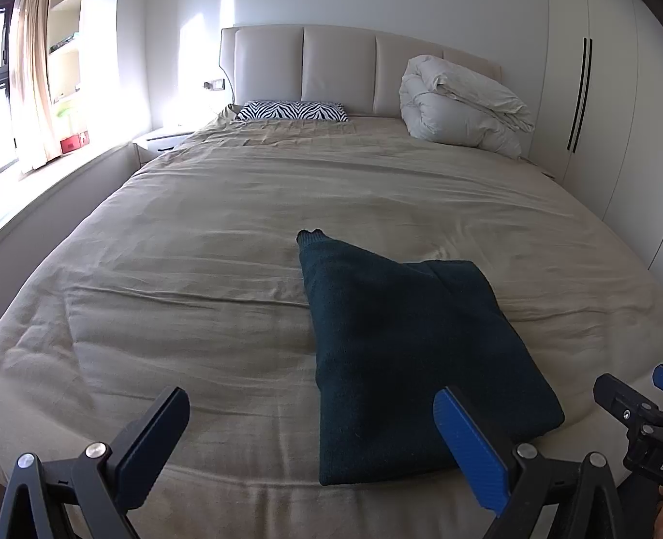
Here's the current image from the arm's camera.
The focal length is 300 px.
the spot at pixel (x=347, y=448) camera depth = 17 cm
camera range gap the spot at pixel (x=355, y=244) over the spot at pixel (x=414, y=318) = 19 cm
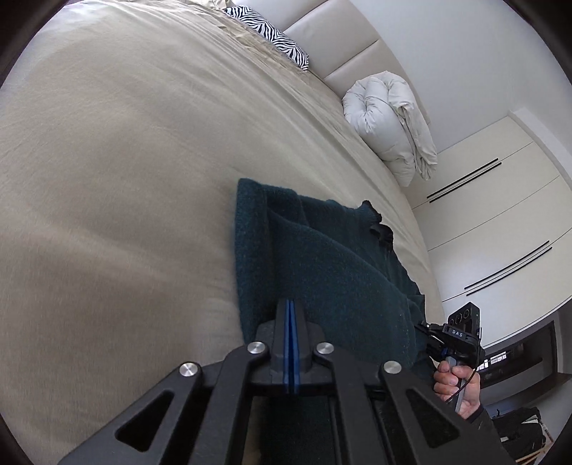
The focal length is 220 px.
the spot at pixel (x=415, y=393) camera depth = 5 cm
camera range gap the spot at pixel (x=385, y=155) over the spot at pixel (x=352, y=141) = 33 cm
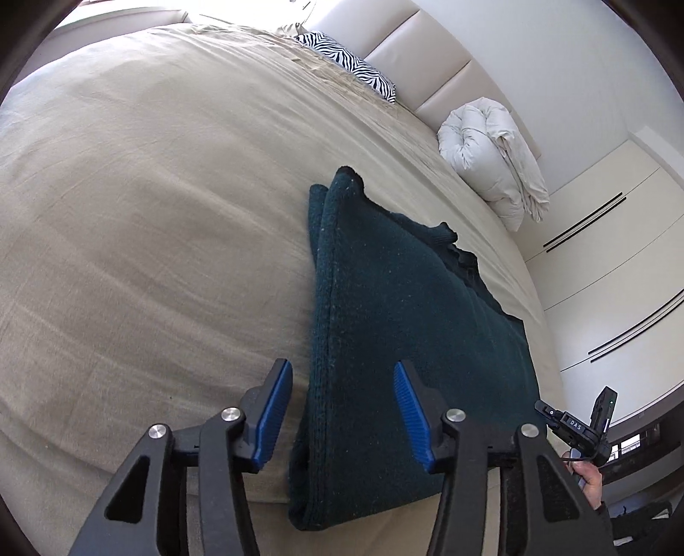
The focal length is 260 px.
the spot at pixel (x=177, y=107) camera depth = 15 cm
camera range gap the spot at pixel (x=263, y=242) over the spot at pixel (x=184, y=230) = 3 cm
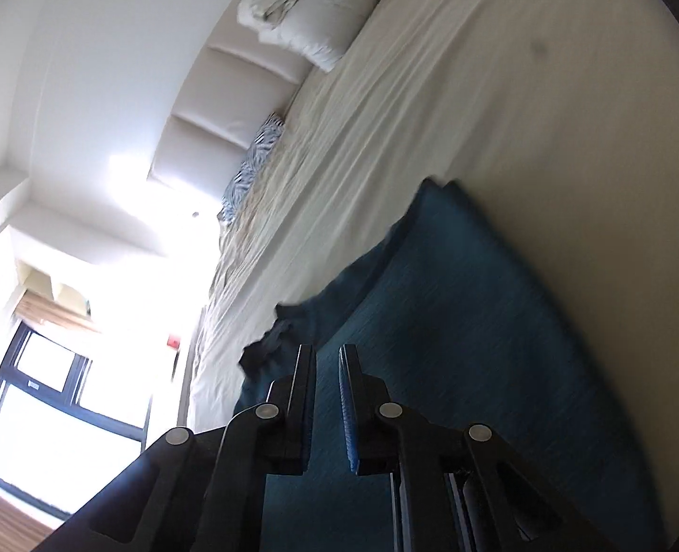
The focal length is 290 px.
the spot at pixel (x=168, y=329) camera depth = 228 cm
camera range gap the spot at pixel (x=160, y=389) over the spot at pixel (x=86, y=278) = 47 cm
